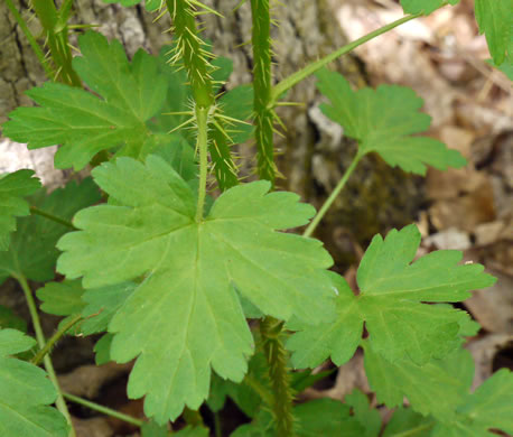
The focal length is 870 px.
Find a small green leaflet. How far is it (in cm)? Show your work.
Pixel: (193, 275)
Endpoints: (58, 243), (332, 310)
Size in pixels = √((332 − 58)² + (310 − 243)²) = 282 px
Actual size ≈ 5.6 cm
Distance = focal length × actual size / size in pixels = 870 × 5.6 / 282 = 17.3 cm
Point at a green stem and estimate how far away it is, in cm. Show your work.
Pixel: (330, 58)
Endpoints: (271, 93), (421, 14)
Size in pixels = √((421 − 271)² + (93 − 14)²) = 170 px
Actual size ≈ 3.8 cm
Distance = focal length × actual size / size in pixels = 870 × 3.8 / 170 = 19.4 cm
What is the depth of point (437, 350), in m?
0.188
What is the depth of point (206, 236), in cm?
17.6
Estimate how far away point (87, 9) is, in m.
0.239
